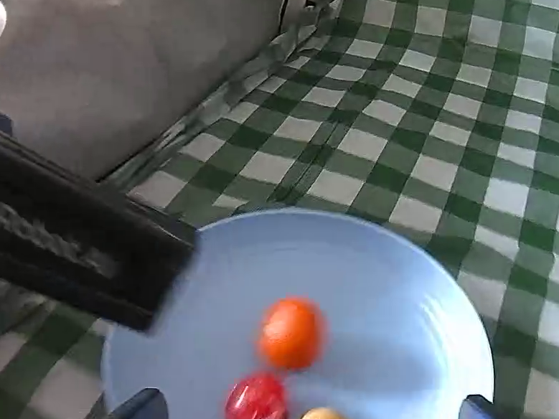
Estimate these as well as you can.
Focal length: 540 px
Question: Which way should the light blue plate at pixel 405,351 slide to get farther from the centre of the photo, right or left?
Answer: right

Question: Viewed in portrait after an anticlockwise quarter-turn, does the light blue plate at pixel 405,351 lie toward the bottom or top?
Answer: top

